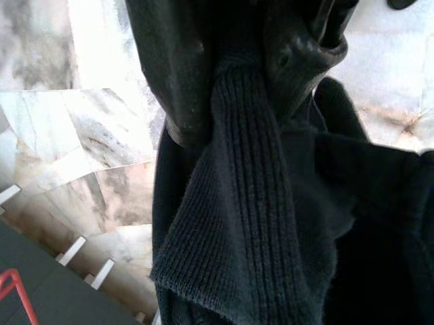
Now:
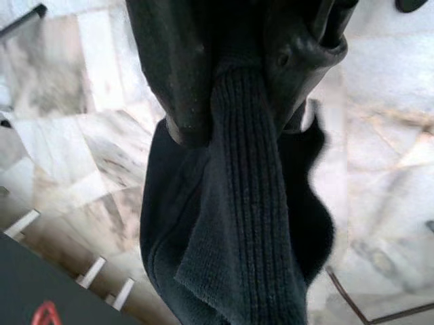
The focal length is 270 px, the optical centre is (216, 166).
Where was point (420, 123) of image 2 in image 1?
[402, 122]
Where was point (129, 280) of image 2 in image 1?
[109, 261]
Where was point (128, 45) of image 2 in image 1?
[118, 21]
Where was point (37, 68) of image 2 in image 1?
[22, 38]
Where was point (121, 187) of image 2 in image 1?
[104, 167]
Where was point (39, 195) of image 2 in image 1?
[21, 170]
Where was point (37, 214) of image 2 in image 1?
[18, 189]
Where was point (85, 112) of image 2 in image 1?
[71, 87]
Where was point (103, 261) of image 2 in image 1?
[83, 240]
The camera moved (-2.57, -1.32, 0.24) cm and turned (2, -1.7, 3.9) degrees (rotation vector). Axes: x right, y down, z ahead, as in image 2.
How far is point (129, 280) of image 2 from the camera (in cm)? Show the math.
Match in image 1: (109, 261)
Lens distortion: small
Corrected for the turn = (109, 261) rotated by (-2, 1.7, -3.9) degrees = (124, 277)
Parallax in x = 124 − 129 = -5 px, too small to triangulate
Depth ≈ 120.5 cm
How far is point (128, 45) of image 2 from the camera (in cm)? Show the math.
Match in image 1: (118, 21)
Lens distortion: small
Corrected for the turn = (118, 21) rotated by (-2, 1.7, -3.9) degrees = (120, 41)
Parallax in x = 120 − 128 = -8 px, too small to triangulate
Depth ≈ 74.5 cm
